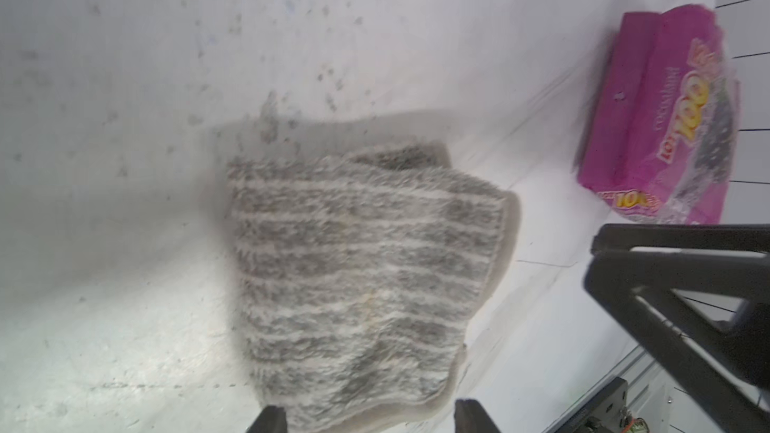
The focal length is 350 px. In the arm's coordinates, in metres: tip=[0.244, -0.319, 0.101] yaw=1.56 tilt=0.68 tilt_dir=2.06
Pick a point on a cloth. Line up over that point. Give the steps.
Cloth: at (375, 237)
Spot straight below the gripper: (269, 328)
Error right in the picture ≈ 0.044 m
Error up in the picture ≈ 0.031 m
Picture right, in the arm's axes = (cos(yaw), sin(yaw)) = (cos(1.56), sin(1.56)) = (0.011, 1.000)
Picture up, in the arm's axes = (-sin(yaw), cos(yaw)) = (-1.000, 0.011)
Move = error right * picture right + error up * picture up = 0.044 * (0.011, 1.000) + 0.031 * (-1.000, 0.011) = (-0.031, 0.044) m
Target = tip + move = (0.244, -0.319) + (-0.031, 0.044) = (0.213, -0.275) m
Distance to move = sqrt((-0.031)^2 + 0.044^2) = 0.054 m
Lined up already (within 0.02 m)? 0.054 >= 0.02, so no
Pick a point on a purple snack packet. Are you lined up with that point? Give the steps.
Purple snack packet: at (655, 167)
Spot straight below the gripper: (269, 328)
Error right in the picture ≈ 0.274 m
Error up in the picture ≈ 0.054 m
Picture right, in the arm's axes = (cos(yaw), sin(yaw)) = (cos(1.56), sin(1.56)) = (0.011, 1.000)
Picture up, in the arm's axes = (-sin(yaw), cos(yaw)) = (-1.000, 0.011)
Move = error right * picture right + error up * picture up = 0.274 * (0.011, 1.000) + 0.054 * (-1.000, 0.011) = (-0.051, 0.275) m
Target = tip + move = (0.244, -0.319) + (-0.051, 0.275) = (0.193, -0.044) m
Distance to move = sqrt((-0.051)^2 + 0.275^2) = 0.280 m
Lined up (within 0.02 m)? 0.280 >= 0.02, so no
